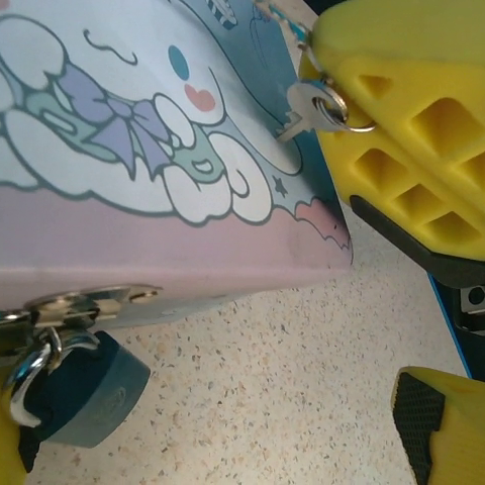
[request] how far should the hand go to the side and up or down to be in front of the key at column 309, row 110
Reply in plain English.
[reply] Needs 19 mm right and 60 mm up to point at the key at column 309, row 110.
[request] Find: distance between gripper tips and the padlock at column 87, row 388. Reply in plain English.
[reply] Approximately 31 mm.
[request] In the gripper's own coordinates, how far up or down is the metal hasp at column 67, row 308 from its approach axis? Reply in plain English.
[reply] 38 mm up relative to the gripper axis.
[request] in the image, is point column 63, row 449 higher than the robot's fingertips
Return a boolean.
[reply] False.
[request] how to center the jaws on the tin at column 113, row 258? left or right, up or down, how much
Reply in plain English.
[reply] 13 mm left and 49 mm up in the tool frame.
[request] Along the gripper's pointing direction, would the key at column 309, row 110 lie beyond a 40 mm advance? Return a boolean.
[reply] false
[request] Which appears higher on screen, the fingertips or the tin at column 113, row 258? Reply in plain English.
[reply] In the photo, the tin at column 113, row 258 appears higher than the fingertips.
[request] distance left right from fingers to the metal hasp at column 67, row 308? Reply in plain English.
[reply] About 22 mm left, I think.
